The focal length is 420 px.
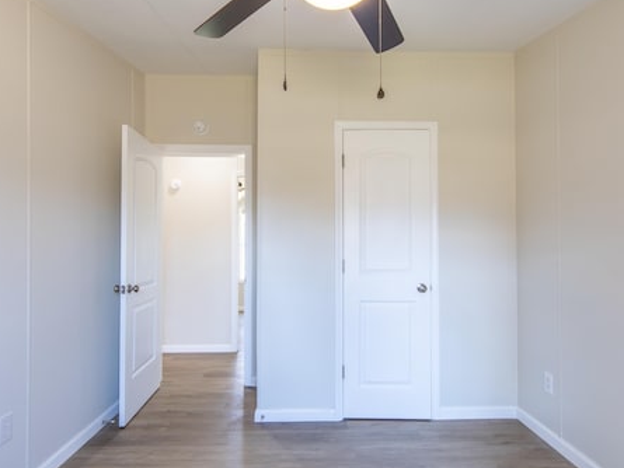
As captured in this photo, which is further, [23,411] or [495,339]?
[495,339]

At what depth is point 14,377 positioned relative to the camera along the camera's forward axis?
6.86ft

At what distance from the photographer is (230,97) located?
3586 mm

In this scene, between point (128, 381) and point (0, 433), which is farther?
point (128, 381)

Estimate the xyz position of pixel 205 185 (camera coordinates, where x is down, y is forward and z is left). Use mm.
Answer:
(-540, 4728, 1187)

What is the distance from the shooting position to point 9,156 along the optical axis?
2.06m

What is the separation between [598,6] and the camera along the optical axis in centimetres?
223

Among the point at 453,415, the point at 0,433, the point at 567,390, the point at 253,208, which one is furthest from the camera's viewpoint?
the point at 253,208

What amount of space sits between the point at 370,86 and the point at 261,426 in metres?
2.47

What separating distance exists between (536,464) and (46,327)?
9.34ft

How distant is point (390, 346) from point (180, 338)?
8.71ft

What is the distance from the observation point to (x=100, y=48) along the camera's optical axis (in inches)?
113

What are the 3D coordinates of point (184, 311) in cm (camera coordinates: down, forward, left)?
(86, 469, 141)

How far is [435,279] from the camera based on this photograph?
2.98m

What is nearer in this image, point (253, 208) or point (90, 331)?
point (90, 331)

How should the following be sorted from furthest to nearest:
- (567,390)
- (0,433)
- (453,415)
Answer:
(453,415) > (567,390) > (0,433)

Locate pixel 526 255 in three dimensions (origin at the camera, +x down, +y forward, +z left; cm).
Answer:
(15, 288, -147)

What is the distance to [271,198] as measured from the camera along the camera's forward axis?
2932 millimetres

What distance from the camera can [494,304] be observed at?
2994 mm

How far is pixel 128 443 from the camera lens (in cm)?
266

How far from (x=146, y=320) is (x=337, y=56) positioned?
239 centimetres

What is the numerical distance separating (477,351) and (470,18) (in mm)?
2176

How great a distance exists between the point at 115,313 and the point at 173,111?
1704mm
